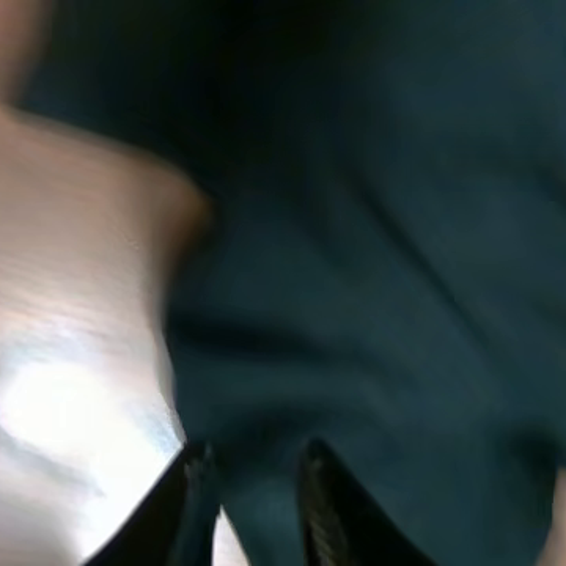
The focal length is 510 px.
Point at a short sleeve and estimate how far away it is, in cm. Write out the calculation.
Position in the image: (121, 71)
Opposite edges: (49, 28), (212, 89)
Size in the image = √((212 - 49)² + (89 - 28)²) = 174 px
True size ≈ 6.3 cm
Distance from the camera = focal length × true size / size in the image = 510 × 6.3 / 174 = 18.5 cm
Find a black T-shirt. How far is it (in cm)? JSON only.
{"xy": [464, 299], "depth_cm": 24.0}
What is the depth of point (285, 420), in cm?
23.2
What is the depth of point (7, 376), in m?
0.204
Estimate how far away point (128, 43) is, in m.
0.192
